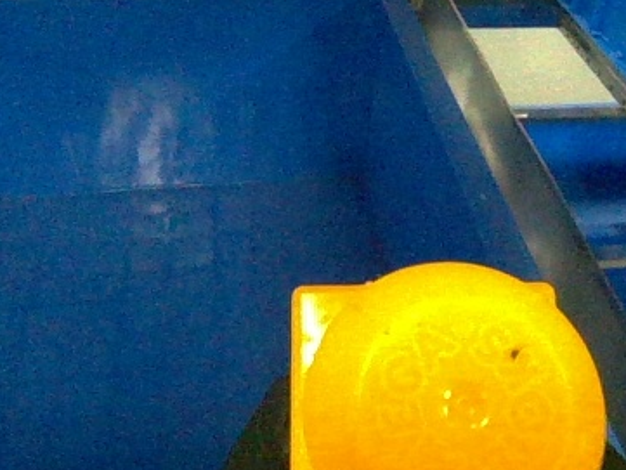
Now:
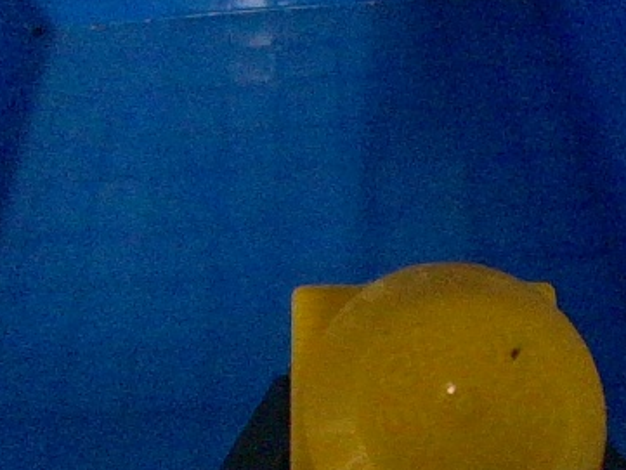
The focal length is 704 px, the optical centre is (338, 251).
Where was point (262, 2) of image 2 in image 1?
[159, 181]
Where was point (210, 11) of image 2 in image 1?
[120, 187]
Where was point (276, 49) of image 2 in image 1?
[169, 215]
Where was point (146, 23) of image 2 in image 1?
[69, 194]
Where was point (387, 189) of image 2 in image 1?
[250, 311]
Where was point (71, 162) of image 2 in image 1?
[7, 294]
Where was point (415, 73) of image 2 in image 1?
[272, 231]
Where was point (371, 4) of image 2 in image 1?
[242, 183]
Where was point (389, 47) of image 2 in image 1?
[254, 213]
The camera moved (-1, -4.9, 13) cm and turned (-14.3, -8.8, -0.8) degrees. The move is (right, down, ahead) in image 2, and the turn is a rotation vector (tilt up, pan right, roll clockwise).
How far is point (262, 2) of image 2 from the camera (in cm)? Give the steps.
Same point in image 1: (159, 181)
Lens distortion: small
With the camera's turn undone = (159, 181) rotated by (14.3, 8.8, 0.8) degrees = (266, -3)
Disparity in y = -3 - 2 = -5 px, too small to triangulate
Depth: about 41.3 cm
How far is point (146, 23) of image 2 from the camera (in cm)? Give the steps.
Same point in image 1: (69, 194)
Lens distortion: small
With the camera's turn undone = (69, 194) rotated by (14.3, 8.8, 0.8) degrees = (179, 13)
Disparity in x = 179 - 146 = 33 px
Pixels from centre = 179 - 338 = -159 px
Depth = (focal length * move right - pixels from centre * move ahead) / disparity = (704 * (-1) - (-159) * 13) / 33 = (-704 - (-2067)) / 33 = 1363 / 33 = 41.3 cm
